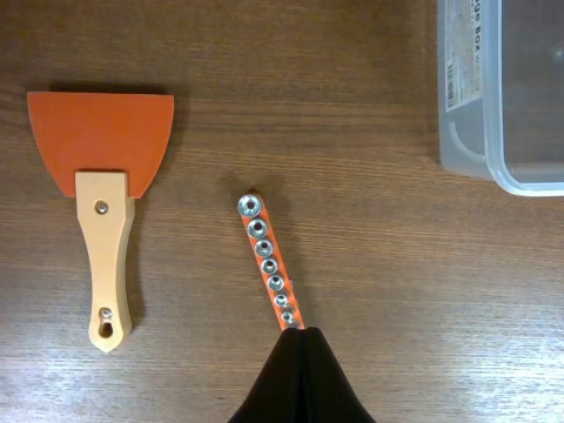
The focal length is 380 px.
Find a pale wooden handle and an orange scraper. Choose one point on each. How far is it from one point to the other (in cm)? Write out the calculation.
Pale wooden handle: pixel (105, 203), depth ≈ 26.2 cm
Orange scraper: pixel (101, 133), depth ≈ 25.8 cm
Difference across the image ≈ 4.8 cm
Depth difference = 26.2 - 25.8 = 0.4 cm
Distance = √(difference across the image² + depth difference²) = √(4.8² + 0.4²) = 4.8 cm
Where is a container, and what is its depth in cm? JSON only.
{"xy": [558, 68], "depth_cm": 27.3}
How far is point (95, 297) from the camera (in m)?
0.268
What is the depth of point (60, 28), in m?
0.263
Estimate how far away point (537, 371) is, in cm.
29.8
